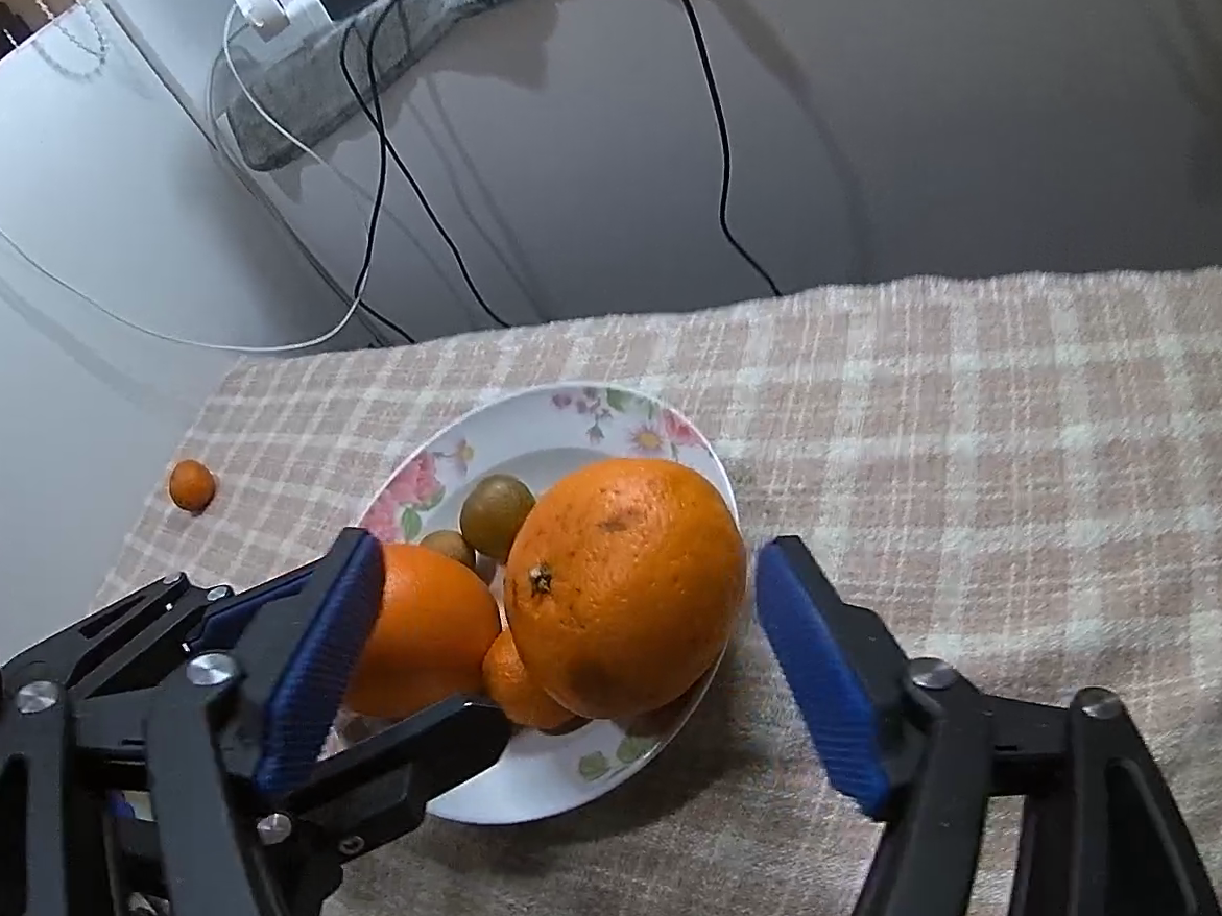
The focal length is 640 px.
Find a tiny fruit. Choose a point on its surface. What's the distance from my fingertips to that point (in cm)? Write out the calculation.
Where the fingertips would meet: at (570, 553), depth ≈ 12.9 cm
Tiny fruit: at (494, 510), depth ≈ 25.2 cm
Forward = object depth − fingertip depth = 25.2 − 12.9 = 12.3 cm
Right of the fingertips ≈ -3.0 cm
Down from the fingertips ≈ 1.7 cm
Total distance = √(forward² + right² + down²) = √(12.3² + (-3.0)² + 1.7²) = 12.8 cm
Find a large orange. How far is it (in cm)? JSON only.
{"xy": [626, 562], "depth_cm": 14.6}
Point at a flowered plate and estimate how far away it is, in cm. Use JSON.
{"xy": [534, 435], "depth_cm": 28.0}
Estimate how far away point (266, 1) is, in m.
0.42
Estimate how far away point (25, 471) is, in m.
0.40
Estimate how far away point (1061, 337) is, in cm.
20.4
